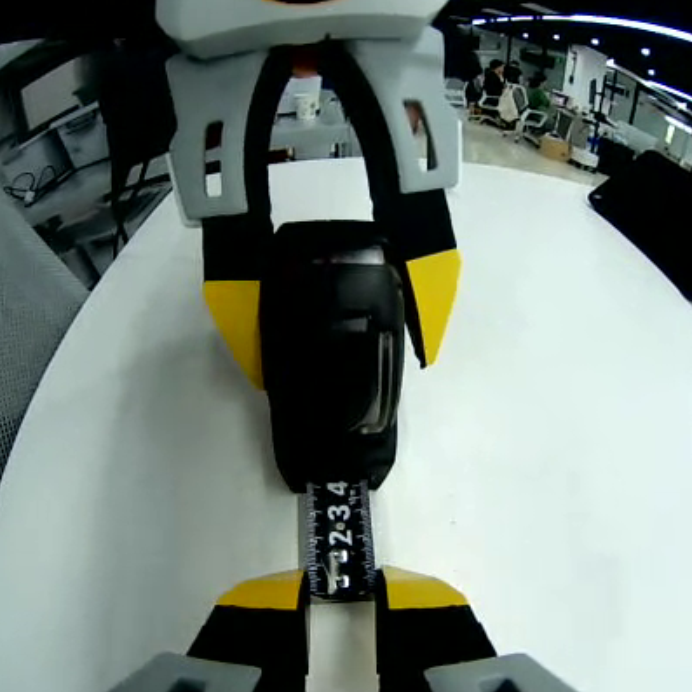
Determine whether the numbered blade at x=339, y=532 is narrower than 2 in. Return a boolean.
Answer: True
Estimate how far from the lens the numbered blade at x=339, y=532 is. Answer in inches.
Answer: 4.9
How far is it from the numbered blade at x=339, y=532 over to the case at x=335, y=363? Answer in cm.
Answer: 6.0
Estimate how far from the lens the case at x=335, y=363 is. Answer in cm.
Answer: 10.4
